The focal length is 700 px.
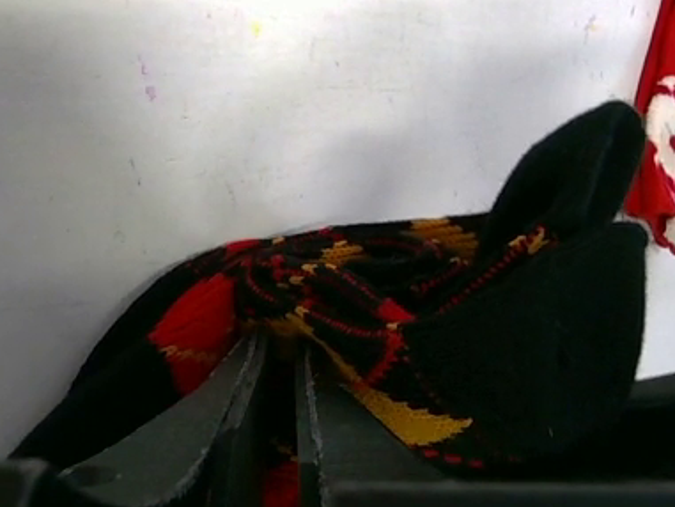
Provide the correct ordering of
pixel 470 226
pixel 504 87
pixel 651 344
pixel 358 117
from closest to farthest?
pixel 470 226
pixel 358 117
pixel 504 87
pixel 651 344

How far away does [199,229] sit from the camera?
0.491 feet

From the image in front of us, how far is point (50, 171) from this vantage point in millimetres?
123

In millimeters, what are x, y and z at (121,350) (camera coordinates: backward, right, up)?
(-131, -42, -19)

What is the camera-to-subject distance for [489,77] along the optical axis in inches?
9.14

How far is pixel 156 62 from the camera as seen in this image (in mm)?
137

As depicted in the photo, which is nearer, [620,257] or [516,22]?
[620,257]

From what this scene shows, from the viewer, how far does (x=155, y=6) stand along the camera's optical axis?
0.135 meters

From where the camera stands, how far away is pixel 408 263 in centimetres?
13.0

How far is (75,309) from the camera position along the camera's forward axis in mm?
130

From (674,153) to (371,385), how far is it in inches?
11.33

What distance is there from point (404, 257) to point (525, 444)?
0.040 m

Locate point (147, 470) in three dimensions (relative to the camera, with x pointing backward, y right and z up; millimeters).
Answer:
(-75, -21, -24)

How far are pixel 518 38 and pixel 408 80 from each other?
6.6cm

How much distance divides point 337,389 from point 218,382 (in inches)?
0.76

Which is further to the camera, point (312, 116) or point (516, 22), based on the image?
point (516, 22)

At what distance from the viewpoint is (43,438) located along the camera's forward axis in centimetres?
12.3

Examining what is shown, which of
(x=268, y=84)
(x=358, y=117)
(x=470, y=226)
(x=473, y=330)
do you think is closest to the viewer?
(x=473, y=330)

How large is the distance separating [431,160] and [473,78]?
0.034 meters

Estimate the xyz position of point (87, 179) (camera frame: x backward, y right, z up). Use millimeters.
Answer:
(-129, -47, 14)

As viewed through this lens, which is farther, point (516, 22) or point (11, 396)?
point (516, 22)

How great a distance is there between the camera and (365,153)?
7.44 inches
